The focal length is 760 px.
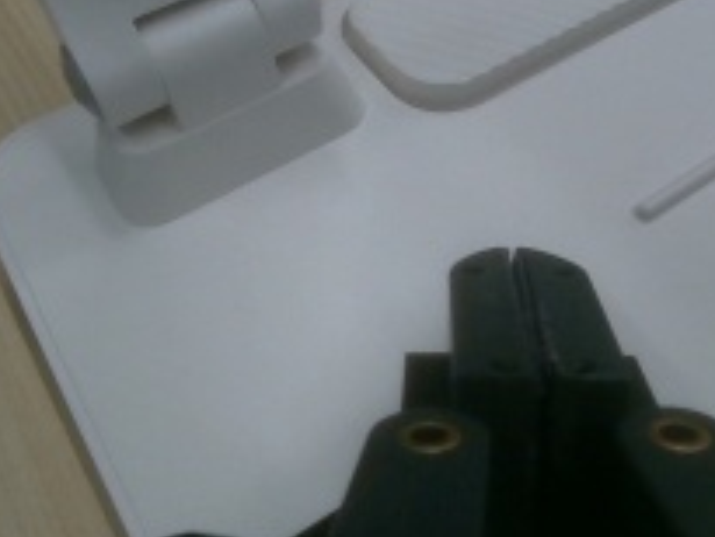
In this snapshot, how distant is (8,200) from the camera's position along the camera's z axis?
14.2 cm

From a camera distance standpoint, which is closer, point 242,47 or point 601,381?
point 601,381

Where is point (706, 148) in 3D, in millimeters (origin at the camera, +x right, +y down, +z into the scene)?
(64, -22, 133)

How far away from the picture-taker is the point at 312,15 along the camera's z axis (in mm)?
126

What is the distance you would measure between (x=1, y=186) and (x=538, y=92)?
0.330 ft

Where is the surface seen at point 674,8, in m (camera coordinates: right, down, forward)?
(0.067, -0.055, 0.153)

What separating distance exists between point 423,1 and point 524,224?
0.06m

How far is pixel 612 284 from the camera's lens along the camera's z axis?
12.0 centimetres

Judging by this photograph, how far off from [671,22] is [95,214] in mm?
118

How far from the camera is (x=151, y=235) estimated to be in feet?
0.44

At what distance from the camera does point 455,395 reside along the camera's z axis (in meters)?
0.08

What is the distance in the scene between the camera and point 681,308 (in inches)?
4.57

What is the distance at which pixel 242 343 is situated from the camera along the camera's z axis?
12.1cm

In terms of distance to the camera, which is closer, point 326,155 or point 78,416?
point 78,416

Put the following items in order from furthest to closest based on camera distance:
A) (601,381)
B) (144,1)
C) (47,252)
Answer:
(47,252)
(144,1)
(601,381)

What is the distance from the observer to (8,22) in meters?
0.20

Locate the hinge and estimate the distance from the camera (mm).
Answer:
(200, 64), 122 mm

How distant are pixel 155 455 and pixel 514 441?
0.06m
